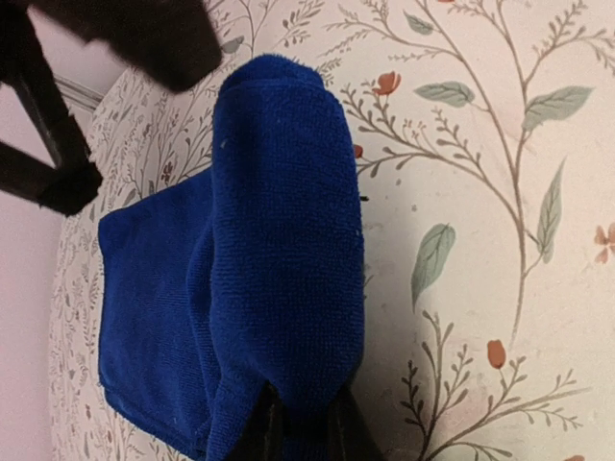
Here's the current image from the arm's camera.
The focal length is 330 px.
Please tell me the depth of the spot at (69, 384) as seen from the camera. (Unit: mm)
The depth is 278 mm.
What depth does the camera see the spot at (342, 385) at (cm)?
The camera is 8.2 cm from the spot at (342, 385).
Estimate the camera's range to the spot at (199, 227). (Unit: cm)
Close to 16.2 cm.
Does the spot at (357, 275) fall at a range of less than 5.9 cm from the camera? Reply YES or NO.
NO
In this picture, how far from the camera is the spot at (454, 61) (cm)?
Depth: 10.6 cm.
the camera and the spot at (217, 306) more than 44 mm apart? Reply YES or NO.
YES
